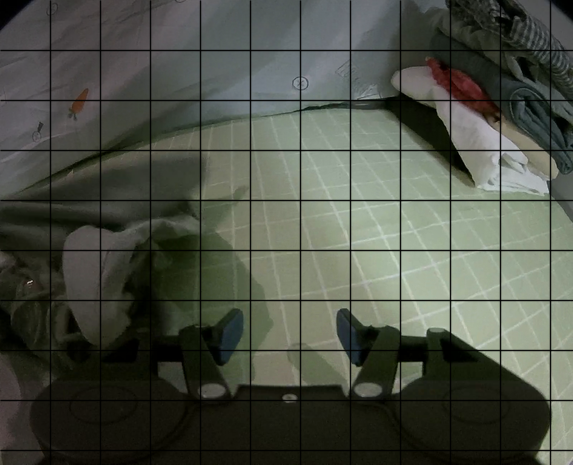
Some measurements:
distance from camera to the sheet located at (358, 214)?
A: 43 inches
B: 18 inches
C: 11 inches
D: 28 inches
C: 11 inches

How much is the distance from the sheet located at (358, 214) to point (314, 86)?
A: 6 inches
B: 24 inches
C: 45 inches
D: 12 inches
D: 12 inches

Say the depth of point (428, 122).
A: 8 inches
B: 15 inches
B: 15 inches

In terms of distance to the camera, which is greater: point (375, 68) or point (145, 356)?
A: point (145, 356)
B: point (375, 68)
B: point (375, 68)

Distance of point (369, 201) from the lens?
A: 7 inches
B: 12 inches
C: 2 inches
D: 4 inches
B: 12 inches

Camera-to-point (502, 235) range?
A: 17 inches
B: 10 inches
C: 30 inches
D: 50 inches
B: 10 inches

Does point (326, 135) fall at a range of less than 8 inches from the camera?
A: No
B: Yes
A: No

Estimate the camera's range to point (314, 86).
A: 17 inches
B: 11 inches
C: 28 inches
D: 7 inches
A: 17 inches

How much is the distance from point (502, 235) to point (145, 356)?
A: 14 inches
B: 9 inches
A: 14 inches

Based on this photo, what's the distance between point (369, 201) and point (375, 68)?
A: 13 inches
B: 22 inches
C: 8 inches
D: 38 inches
A: 13 inches

